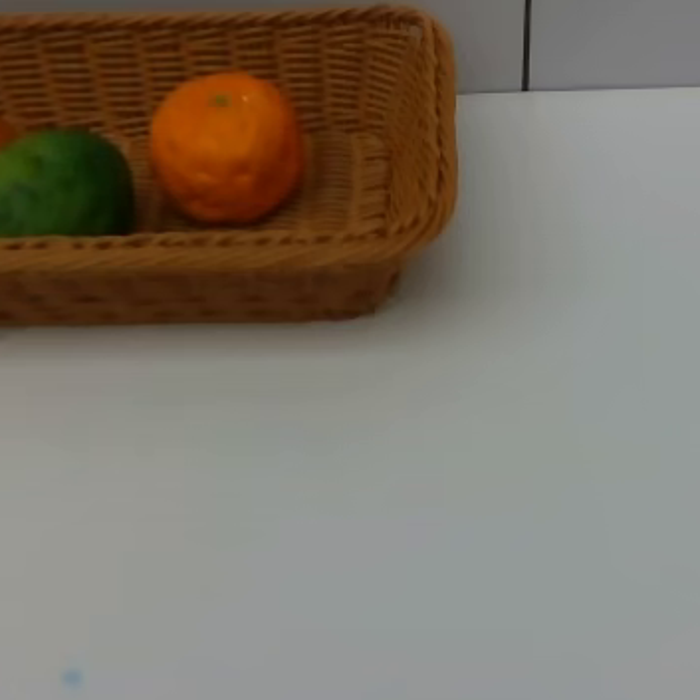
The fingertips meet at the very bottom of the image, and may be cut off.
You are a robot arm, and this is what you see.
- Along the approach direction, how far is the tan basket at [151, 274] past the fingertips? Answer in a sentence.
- In the gripper's forward direction, the gap from the tips to the tan basket at [151, 274] measures 39.2 centimeters.
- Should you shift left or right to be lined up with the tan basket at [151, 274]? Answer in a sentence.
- To grasp the tan basket at [151, 274], the jaws have to slide left.
